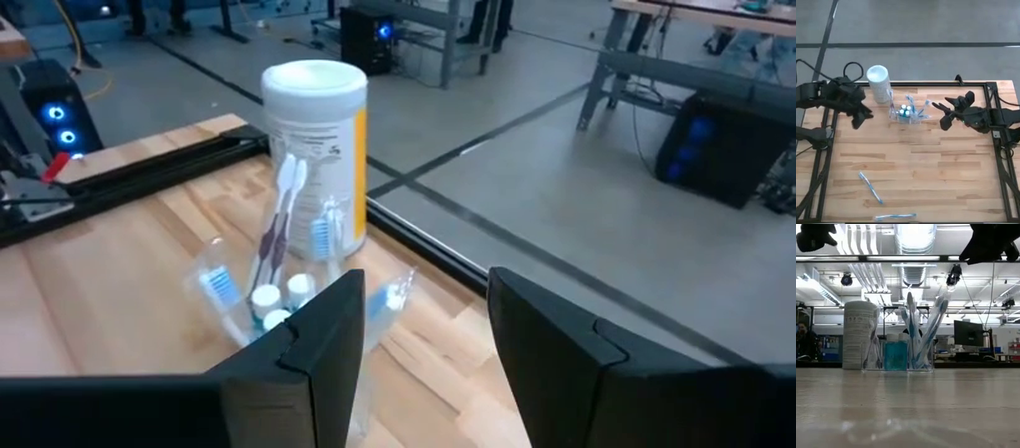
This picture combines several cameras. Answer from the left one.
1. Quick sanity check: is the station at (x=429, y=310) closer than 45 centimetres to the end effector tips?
Yes
